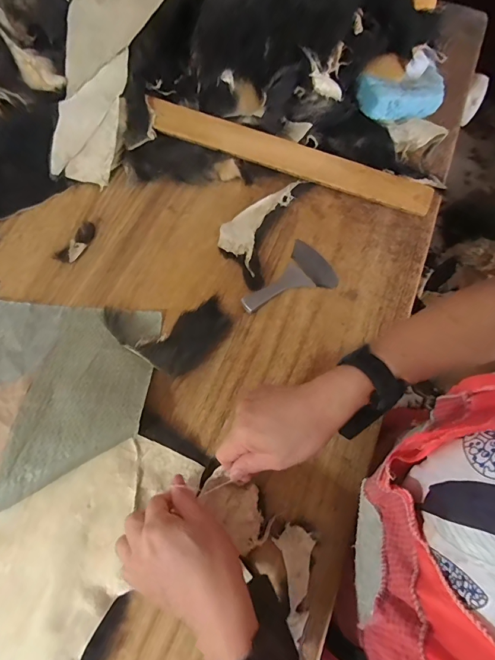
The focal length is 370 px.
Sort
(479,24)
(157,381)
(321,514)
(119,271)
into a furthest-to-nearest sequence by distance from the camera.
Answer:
(479,24), (119,271), (157,381), (321,514)

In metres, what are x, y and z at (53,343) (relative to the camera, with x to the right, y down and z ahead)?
(-0.245, 0.017, 0.465)

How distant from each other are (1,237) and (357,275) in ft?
1.678

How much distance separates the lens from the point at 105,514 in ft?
1.273

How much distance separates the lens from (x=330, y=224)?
21.97 inches

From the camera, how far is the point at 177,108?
56.2 cm

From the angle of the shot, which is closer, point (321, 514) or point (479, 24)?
point (321, 514)

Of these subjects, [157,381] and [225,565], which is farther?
[157,381]

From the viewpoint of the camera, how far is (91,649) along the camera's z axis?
348 millimetres

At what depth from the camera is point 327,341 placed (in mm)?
490

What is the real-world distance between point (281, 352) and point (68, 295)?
295 millimetres

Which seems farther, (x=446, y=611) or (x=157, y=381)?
(x=157, y=381)

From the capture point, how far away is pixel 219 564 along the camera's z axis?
30.6 centimetres

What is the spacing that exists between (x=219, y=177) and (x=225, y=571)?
51.8 cm

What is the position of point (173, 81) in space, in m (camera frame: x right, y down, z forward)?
(-0.112, -0.378, 0.561)

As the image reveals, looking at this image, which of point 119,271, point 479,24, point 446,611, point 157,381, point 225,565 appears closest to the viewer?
point 446,611

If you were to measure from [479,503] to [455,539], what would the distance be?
2.9cm

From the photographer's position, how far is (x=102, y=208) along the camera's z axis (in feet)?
1.819

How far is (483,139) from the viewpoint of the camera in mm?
2131

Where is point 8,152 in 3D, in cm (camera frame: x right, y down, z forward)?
(-36.9, -27.4, 57.1)

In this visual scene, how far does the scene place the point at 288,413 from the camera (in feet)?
1.090

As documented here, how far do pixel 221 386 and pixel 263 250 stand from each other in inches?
8.19

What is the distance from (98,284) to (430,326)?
414 mm
